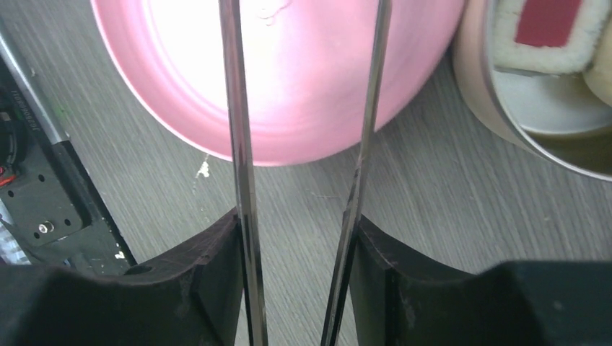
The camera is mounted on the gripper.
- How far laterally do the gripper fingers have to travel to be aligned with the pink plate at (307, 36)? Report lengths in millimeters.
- Right by 6mm
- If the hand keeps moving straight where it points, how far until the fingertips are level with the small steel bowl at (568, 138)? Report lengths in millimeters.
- 32mm
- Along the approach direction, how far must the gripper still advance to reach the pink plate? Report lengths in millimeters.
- 93mm
